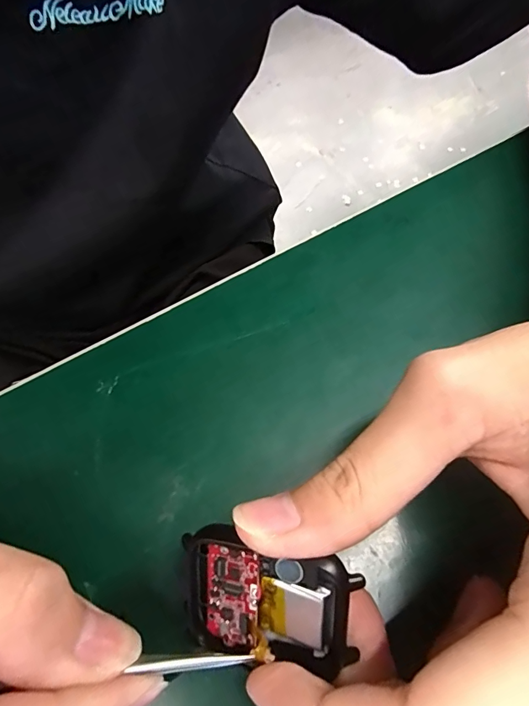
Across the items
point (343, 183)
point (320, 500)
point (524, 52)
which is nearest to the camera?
point (320, 500)

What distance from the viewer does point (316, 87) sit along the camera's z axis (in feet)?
5.297

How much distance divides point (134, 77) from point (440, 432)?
23.8cm

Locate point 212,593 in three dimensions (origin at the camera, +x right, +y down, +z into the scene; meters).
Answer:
(-0.014, 0.067, 0.114)

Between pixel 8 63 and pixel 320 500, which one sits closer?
pixel 320 500

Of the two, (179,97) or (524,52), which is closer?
(179,97)

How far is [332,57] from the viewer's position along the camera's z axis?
5.357 feet

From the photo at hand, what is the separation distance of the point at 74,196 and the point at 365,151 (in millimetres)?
1423

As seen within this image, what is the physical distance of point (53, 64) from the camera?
0.218 m

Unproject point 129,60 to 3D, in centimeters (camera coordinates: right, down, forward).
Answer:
(-7.2, -15.6, 21.9)

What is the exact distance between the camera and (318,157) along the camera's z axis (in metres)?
1.431

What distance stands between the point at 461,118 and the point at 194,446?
1.852 meters

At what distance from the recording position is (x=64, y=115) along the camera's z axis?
9.18 inches

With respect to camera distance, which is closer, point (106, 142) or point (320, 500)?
point (320, 500)

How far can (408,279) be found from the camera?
0.186m

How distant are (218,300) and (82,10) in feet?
0.523

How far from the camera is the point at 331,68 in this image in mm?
1628

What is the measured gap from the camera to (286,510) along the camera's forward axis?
10.3cm

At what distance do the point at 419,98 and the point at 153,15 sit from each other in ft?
5.795

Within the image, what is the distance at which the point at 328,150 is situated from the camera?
1.435 metres

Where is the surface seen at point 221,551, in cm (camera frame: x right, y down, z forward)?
(-1.2, 5.4, 11.1)

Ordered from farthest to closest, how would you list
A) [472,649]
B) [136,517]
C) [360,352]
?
1. [360,352]
2. [136,517]
3. [472,649]

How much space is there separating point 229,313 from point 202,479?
0.232ft
